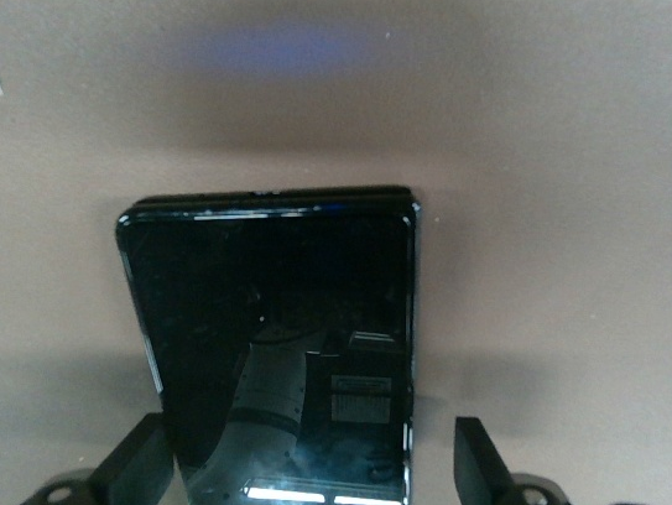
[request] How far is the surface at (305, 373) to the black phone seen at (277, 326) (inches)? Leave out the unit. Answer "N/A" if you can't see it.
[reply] 0.6
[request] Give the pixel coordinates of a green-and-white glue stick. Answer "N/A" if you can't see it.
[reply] N/A
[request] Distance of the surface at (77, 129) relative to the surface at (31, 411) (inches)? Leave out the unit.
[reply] 3.7
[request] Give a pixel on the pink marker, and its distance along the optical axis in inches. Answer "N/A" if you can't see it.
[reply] N/A
